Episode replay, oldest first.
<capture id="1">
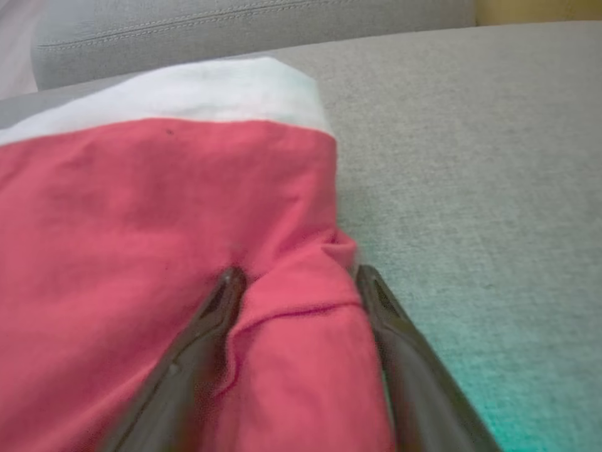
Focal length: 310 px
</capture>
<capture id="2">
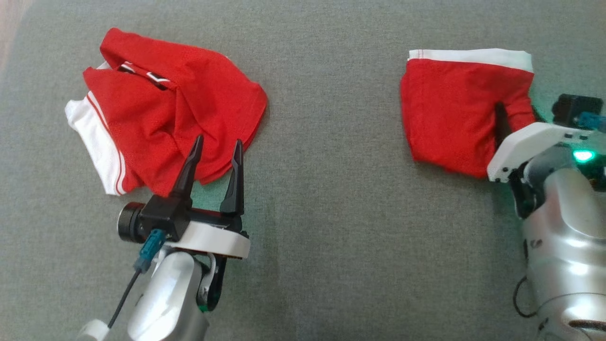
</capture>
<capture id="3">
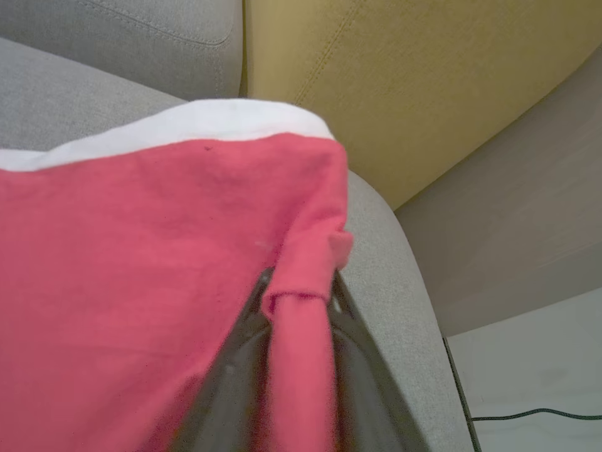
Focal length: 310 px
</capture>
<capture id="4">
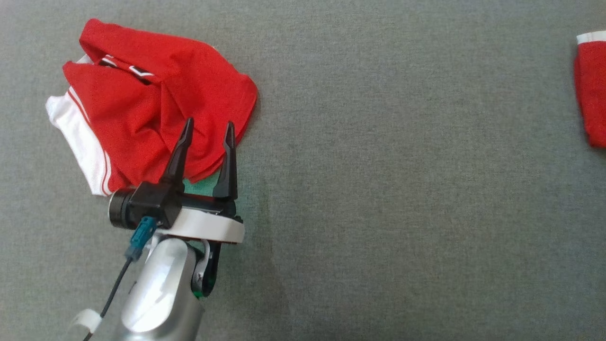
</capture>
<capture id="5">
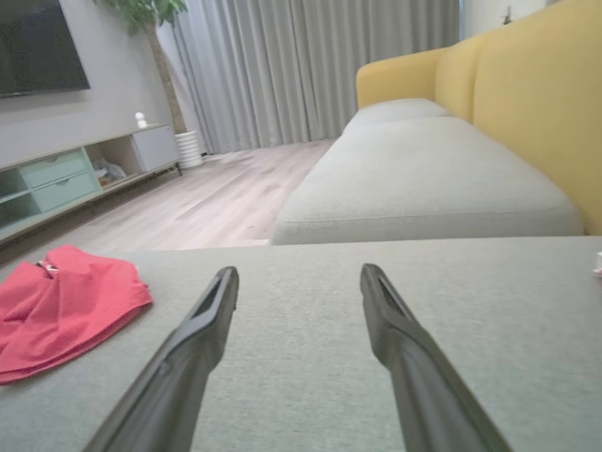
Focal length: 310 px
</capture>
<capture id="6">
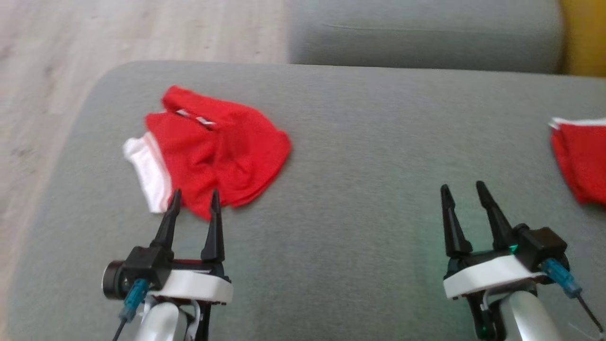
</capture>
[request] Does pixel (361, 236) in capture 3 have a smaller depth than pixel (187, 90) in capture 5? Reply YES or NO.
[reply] YES
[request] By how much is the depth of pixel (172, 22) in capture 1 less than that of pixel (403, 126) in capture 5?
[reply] 34.2 in
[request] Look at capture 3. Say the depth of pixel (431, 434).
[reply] 7.8 in
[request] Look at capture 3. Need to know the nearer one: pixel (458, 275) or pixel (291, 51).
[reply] Pixel (291, 51)
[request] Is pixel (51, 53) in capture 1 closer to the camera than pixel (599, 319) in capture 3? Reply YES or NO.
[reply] YES
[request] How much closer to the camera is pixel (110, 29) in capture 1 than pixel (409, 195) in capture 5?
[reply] 9.3 in
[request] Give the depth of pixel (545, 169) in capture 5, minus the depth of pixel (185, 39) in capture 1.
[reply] 13.4 in
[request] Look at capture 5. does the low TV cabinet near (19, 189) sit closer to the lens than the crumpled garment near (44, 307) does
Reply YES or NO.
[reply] NO
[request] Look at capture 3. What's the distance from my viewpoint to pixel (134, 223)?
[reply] 5.8 in
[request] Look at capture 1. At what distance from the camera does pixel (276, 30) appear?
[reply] 13.7 in
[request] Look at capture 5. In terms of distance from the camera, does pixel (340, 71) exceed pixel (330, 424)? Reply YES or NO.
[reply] YES
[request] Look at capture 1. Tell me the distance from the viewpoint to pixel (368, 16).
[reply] 13.6 in
